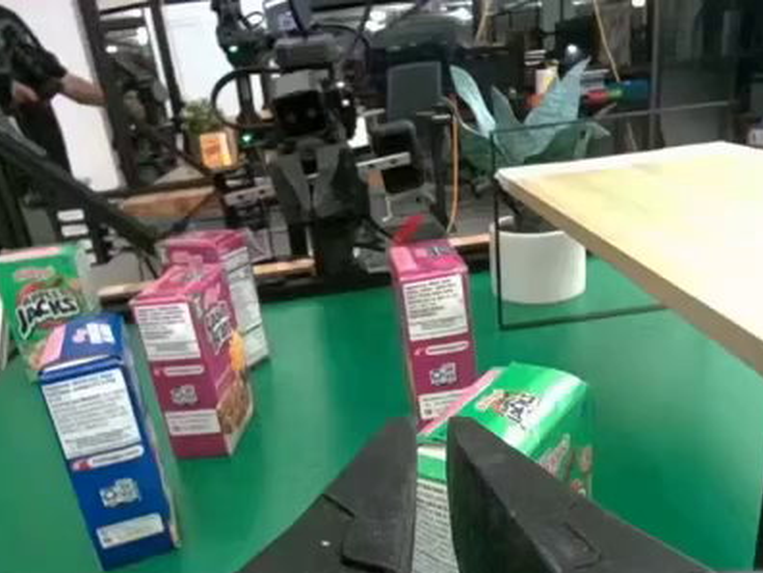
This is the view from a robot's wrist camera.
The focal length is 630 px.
Q1. Give me a length estimate for the blue cereal box at <87, 379>. Give it in centimeters. No need to be exact. Spell it out.
A1. fourteen centimetres

